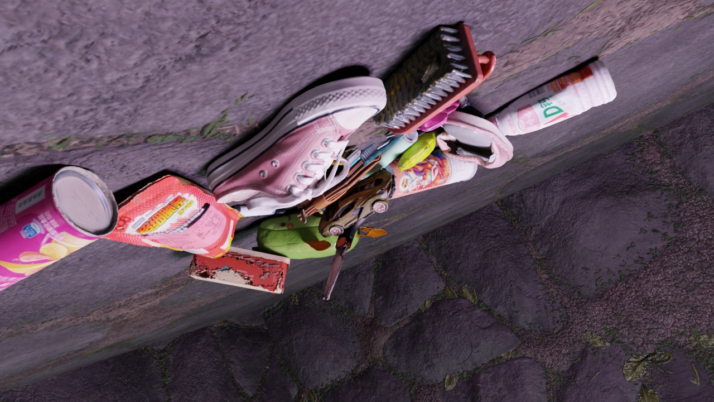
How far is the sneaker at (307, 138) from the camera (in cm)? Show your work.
Opposite edges: (220, 203), (378, 79)
Real size across the view ≈ 21.4 cm
Size in the image = √((378 - 220)² + (203 - 79)²) = 201 px
Focal length ≈ 510 px
Depth = focal length · real size / size in the image = 510 · 21.4 / 201 = 54.3 cm
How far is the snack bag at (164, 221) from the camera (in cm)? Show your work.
Opposite edges: (118, 205), (236, 225)
Real size across the view ≈ 14.9 cm
Size in the image = √((236 - 118)² + (225 - 205)²) = 120 px
Depth = focal length · real size / size in the image = 510 · 14.9 / 120 = 63.3 cm
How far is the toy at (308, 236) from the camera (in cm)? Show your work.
Opposite edges: (258, 229), (386, 234)
Real size across the view ≈ 24.1 cm
Size in the image = √((386 - 258)² + (234 - 229)²) = 128 px
Depth = focal length · real size / size in the image = 510 · 24.1 / 128 = 96.0 cm
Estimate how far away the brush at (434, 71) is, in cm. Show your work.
Opposite edges: (376, 124), (470, 32)
Real size across the view ≈ 13.8 cm
Size in the image = √((470 - 376)² + (124 - 32)²) = 132 px
Depth = focal length · real size / size in the image = 510 · 13.8 / 132 = 53.3 cm
